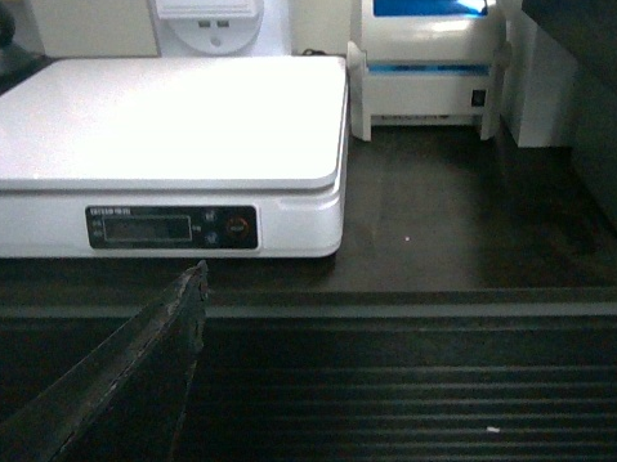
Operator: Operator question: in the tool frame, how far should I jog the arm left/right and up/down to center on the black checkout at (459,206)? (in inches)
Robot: right by 3.1 in; down by 8.8 in
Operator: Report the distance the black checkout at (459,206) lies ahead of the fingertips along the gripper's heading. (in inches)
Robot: about 13.5 in
